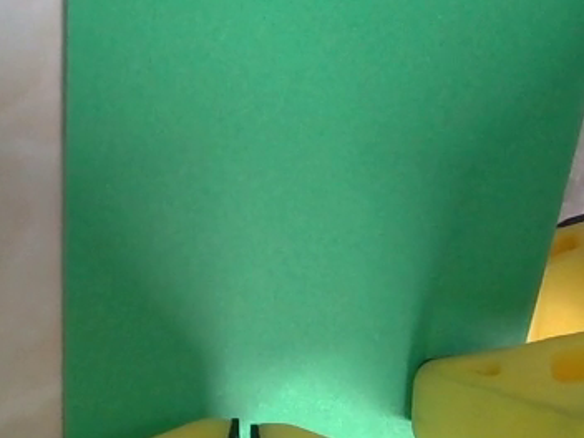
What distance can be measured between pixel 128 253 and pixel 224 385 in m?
0.027

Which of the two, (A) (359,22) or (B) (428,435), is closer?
(A) (359,22)

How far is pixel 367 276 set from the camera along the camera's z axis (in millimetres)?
103

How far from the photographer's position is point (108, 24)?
0.065m

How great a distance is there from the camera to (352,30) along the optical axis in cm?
8.7

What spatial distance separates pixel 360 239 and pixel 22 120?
5.4 cm

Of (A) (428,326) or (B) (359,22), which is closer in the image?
(B) (359,22)

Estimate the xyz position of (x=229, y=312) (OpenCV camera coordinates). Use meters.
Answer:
(-0.009, 0.013, 0.089)

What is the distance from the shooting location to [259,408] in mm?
98

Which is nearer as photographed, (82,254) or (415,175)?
(82,254)

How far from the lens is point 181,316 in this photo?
0.275 feet

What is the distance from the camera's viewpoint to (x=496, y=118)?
109 millimetres

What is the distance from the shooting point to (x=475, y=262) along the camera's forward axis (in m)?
0.119

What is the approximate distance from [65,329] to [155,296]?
0.012m

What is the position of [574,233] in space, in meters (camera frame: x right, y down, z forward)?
(0.061, 0.003, 0.147)

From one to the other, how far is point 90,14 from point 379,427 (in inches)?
3.33

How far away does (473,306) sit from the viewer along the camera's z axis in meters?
0.123

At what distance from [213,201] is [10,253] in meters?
0.025

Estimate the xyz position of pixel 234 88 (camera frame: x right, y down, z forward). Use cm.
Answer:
(-0.7, -1.6, 7.8)

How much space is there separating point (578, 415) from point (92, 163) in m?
0.066

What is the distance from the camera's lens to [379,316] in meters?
0.108
